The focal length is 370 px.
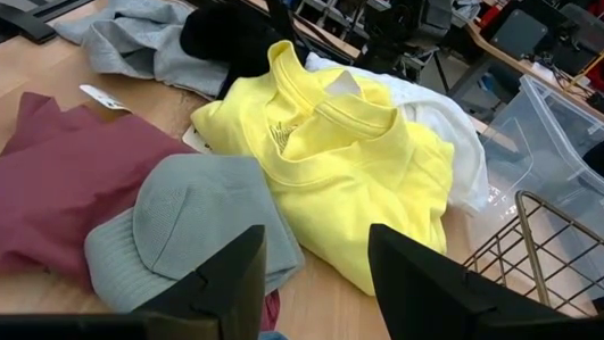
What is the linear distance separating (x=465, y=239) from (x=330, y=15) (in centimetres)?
188.7

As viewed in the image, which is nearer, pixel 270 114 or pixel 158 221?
pixel 158 221

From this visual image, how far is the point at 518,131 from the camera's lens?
1.559 feet

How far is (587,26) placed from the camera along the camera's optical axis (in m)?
2.50

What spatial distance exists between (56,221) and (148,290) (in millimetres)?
67

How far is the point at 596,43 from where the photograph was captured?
101.83 inches

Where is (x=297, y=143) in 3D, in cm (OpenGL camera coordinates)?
(-0.4, 2.2, -31.1)

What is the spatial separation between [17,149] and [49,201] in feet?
0.17

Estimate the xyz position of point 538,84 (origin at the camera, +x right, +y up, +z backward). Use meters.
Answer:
(0.324, 0.117, -0.524)

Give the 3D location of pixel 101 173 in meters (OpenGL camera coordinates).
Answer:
(-0.131, -0.002, -0.232)

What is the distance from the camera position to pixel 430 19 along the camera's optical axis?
1.639 feet

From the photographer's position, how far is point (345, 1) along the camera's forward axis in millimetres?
2074

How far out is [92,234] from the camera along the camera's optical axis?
0.679 ft

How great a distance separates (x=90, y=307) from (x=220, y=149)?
6.40 inches

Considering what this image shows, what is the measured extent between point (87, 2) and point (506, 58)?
206.9 cm

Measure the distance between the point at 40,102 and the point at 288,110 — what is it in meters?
0.19

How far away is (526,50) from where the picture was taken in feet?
6.57

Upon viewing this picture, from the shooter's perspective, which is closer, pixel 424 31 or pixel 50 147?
pixel 50 147

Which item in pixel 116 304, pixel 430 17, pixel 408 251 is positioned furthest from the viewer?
pixel 430 17

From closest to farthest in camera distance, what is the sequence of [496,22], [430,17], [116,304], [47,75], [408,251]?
[408,251] < [116,304] < [47,75] < [430,17] < [496,22]

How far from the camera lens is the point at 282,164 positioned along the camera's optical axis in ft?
0.95

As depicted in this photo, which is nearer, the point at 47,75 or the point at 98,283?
the point at 98,283

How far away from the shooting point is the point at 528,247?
0.806 feet
